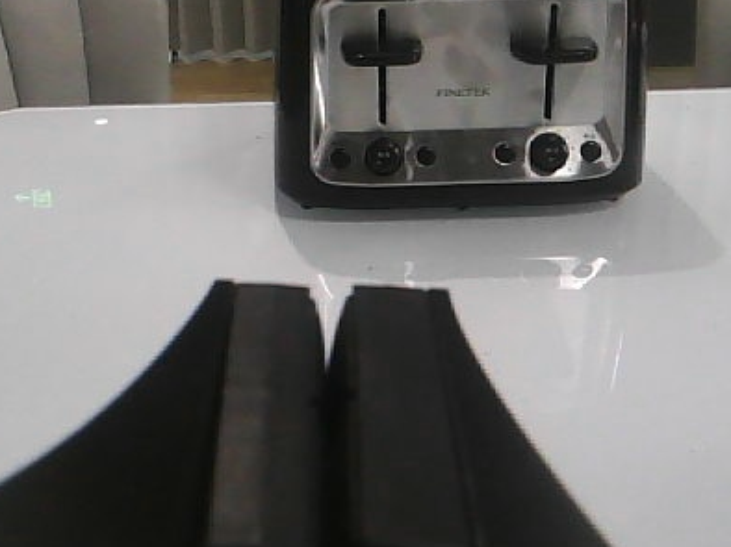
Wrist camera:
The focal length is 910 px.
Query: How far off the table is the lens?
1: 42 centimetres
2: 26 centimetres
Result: 2: 26 centimetres
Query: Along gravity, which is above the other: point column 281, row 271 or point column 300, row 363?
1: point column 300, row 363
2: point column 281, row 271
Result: 1: point column 300, row 363
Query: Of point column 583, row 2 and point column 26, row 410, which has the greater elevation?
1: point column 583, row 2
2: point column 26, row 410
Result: 1: point column 583, row 2
